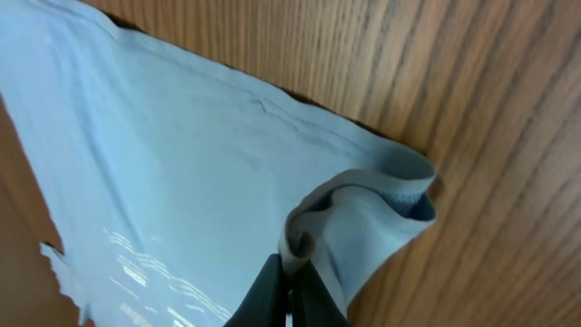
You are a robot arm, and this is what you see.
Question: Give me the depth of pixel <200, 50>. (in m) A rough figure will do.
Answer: I'd say 0.17 metres.

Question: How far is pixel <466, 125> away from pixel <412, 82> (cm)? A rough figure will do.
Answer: Roughly 3 centimetres in a straight line.

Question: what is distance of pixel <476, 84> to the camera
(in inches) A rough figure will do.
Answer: Looks like 4 inches.

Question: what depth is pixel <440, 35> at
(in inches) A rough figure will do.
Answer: 4 inches from the camera.

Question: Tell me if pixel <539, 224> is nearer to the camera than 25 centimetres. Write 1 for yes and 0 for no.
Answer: 1

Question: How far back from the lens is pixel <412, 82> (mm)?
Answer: 121 millimetres, roughly.

